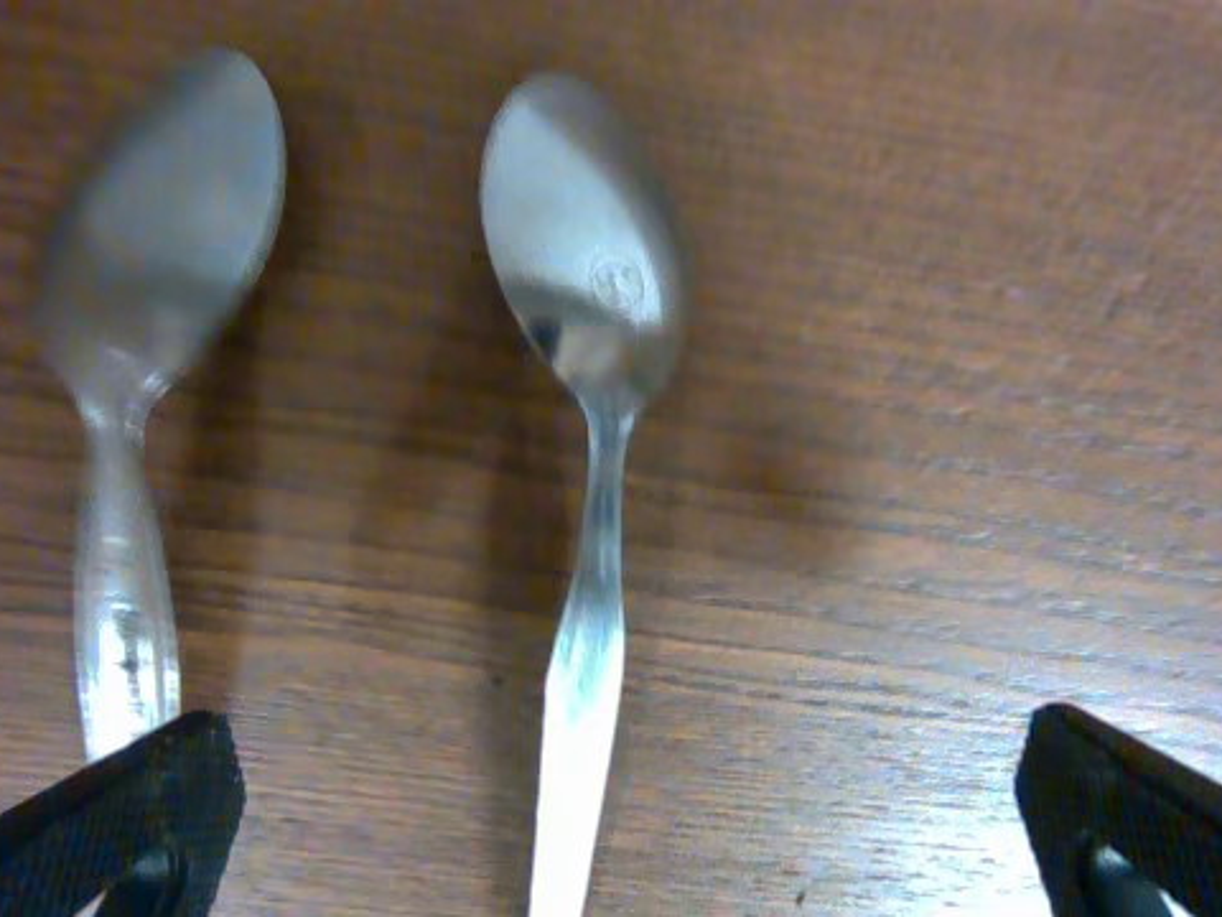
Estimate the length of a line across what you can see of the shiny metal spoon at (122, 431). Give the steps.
Real size ≈ 7.8 cm
Edges: (76, 664), (198, 57)
Apparent size = √((198 − 76)² + (664 − 57)²) = 619 px
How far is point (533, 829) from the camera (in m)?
0.122
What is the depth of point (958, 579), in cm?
11.9
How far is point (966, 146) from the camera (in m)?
0.109
